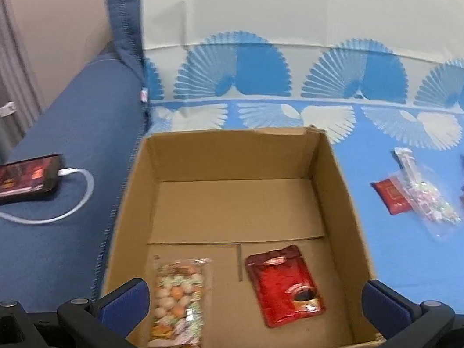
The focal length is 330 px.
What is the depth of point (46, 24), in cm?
73.0
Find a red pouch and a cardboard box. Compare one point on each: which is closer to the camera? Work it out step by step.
Red pouch: at (282, 281), depth ≈ 41.2 cm
Cardboard box: at (223, 195), depth ≈ 53.0 cm
Depths: 41.2 < 53.0
Answer: red pouch
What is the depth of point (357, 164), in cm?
62.1
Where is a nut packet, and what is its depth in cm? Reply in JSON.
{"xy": [182, 282], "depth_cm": 39.5}
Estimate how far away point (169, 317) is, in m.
0.36
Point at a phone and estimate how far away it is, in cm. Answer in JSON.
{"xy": [30, 177], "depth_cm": 35.6}
